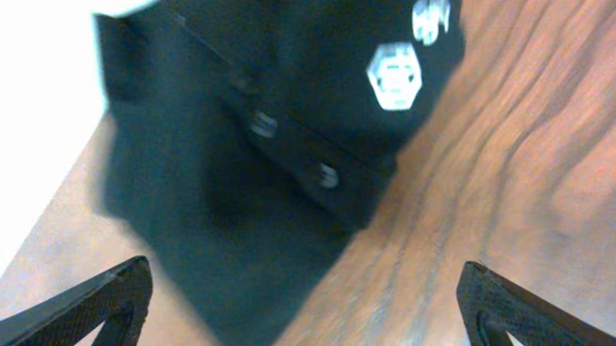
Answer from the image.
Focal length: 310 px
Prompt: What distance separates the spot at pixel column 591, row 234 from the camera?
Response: 6in.

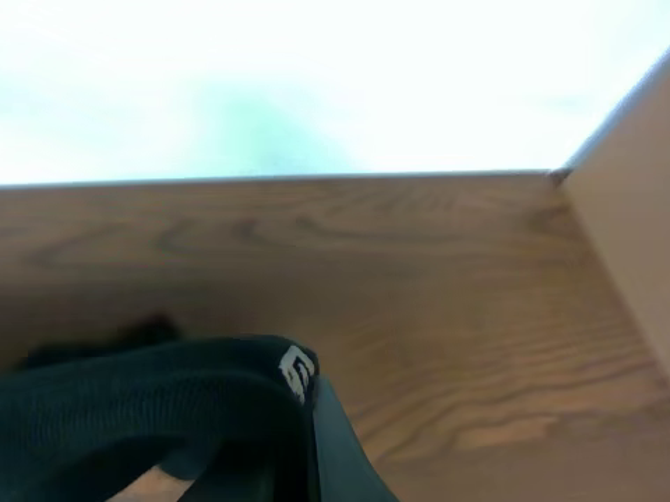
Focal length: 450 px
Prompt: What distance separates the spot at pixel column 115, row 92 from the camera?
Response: 17in.

